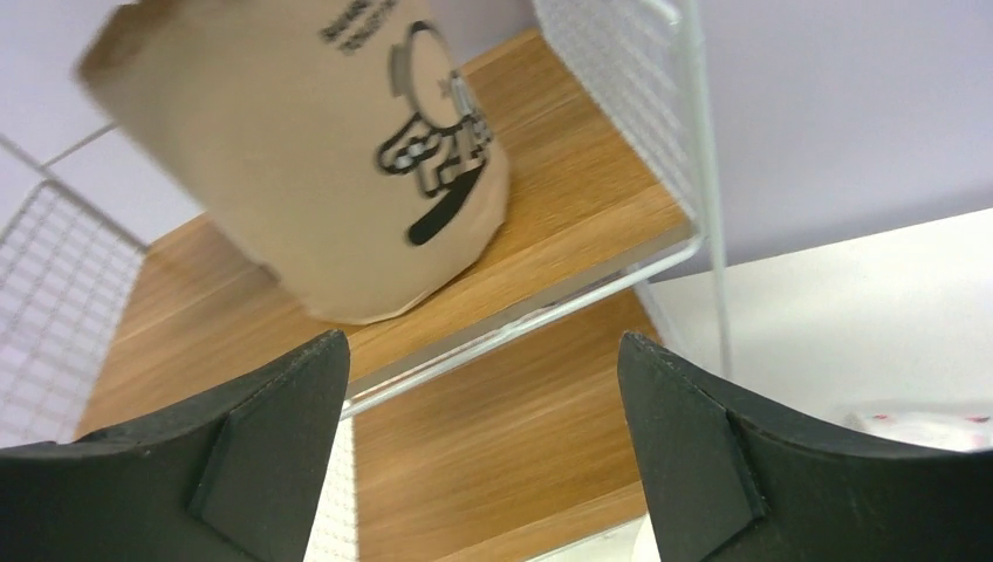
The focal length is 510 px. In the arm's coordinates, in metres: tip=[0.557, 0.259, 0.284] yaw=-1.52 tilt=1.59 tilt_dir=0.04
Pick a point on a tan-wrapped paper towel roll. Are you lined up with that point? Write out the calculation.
Tan-wrapped paper towel roll: at (294, 102)
Where the gripper would land if lowered straight down: (646, 549)
Offset right in the picture ≈ -0.023 m
Offset up in the picture ≈ 0.038 m
Picture right, in the arm's axes = (cos(yaw), sin(yaw)) = (cos(-1.52), sin(-1.52)) = (0.051, -0.999)
Picture up, in the arm's axes = (-sin(yaw), cos(yaw)) = (0.999, 0.051)
Move = offset right × picture right + offset up × picture up = -0.023 × (0.051, -0.999) + 0.038 × (0.999, 0.051) = (0.037, 0.025) m
Goal = tip + move = (0.557, 0.259) + (0.037, 0.025) = (0.594, 0.284) m
Length of the move = √(0.037² + 0.025²) = 0.045 m
Lined up (within 0.02 m)? 0.045 ≥ 0.02, so no
